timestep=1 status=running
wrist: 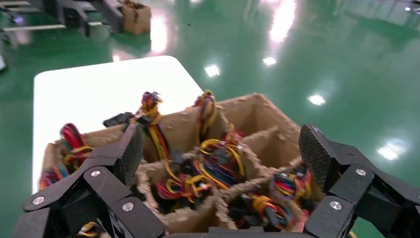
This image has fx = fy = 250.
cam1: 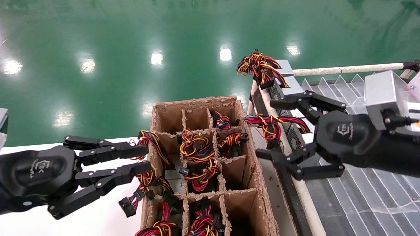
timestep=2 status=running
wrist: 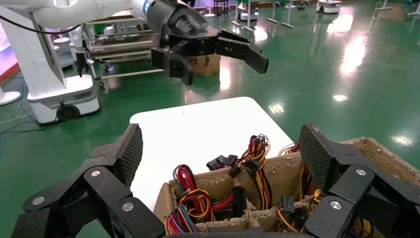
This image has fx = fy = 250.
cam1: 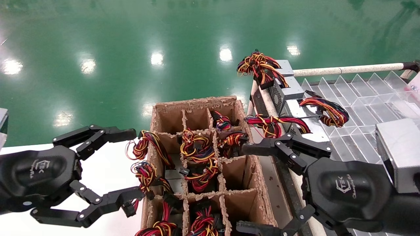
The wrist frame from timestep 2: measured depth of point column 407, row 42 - 3.490 m
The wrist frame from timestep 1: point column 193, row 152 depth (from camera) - 0.401 m
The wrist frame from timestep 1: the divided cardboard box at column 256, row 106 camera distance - 0.523 m
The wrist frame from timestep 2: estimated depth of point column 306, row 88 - 2.441 m
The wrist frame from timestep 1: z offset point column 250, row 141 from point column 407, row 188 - 0.357 m
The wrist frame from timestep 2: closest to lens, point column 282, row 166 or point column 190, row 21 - point column 190, row 21
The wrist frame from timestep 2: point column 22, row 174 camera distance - 1.416 m
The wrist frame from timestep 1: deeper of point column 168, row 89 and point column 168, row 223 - point column 168, row 89
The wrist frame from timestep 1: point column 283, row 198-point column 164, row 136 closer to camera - point column 283, row 198
